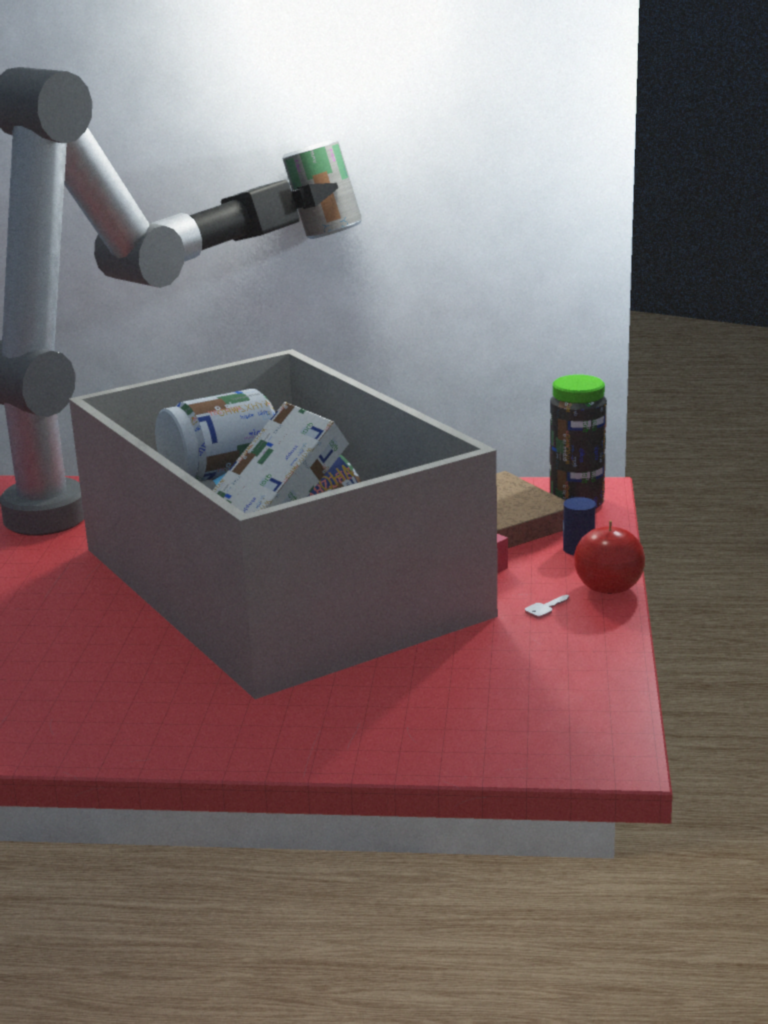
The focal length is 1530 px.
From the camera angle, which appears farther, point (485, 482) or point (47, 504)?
point (47, 504)

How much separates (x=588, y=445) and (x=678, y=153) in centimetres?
335.3

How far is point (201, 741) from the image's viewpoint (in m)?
1.267

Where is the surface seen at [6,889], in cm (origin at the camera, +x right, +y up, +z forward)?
(-57.6, -57.6, 233.0)

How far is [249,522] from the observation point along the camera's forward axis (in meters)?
1.263

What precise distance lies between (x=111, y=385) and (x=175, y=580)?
0.751 meters

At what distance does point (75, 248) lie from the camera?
6.676 ft

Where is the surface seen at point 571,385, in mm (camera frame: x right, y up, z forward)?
(199, 134, 1620)

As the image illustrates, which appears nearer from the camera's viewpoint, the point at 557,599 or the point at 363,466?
the point at 557,599

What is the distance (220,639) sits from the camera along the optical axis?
1361mm

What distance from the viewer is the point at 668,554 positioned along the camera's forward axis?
130.70 inches

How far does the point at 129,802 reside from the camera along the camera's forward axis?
1.228 meters

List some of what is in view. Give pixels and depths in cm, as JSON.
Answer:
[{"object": "box", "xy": [282, 460], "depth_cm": 135.9}, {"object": "jar", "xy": [211, 431], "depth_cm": 144.5}]

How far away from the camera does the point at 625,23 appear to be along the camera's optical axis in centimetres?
185.2

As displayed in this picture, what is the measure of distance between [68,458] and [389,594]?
3.030 feet

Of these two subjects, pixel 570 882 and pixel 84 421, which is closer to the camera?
pixel 84 421

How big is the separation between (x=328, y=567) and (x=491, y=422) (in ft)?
2.616

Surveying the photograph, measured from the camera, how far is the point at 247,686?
1334 mm
